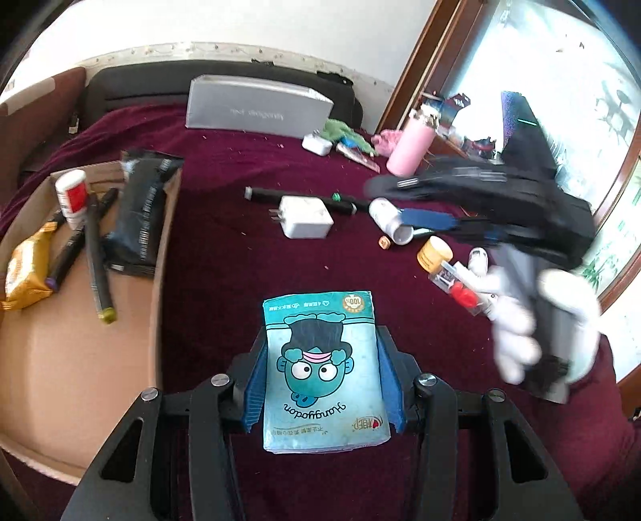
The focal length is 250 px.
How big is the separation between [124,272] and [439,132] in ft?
4.581

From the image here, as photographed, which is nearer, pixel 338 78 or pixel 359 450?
pixel 359 450

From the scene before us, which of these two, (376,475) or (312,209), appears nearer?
(376,475)

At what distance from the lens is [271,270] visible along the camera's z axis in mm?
214

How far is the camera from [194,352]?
14.3 cm

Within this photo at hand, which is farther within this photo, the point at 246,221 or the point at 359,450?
the point at 246,221

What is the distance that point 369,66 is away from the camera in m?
1.285

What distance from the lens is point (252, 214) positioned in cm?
25.5

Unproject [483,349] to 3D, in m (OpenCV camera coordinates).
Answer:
(0.192, 0.093, 0.235)

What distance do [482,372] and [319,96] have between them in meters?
0.598

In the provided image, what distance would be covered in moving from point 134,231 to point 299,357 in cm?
16.3

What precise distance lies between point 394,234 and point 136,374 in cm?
27.5

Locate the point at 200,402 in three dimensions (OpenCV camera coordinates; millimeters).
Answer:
(-38, 41, 62)

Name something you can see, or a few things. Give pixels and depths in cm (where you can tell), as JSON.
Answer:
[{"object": "maroon cloth", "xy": [224, 289], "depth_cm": 18.5}, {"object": "cardboard box", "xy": [72, 361]}, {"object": "tissue pack", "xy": [323, 373], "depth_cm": 9.5}]

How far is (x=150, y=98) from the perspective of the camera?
0.839m

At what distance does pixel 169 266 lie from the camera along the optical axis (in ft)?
0.583

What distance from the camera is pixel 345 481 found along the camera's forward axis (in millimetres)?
115

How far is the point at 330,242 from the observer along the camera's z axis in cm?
26.6
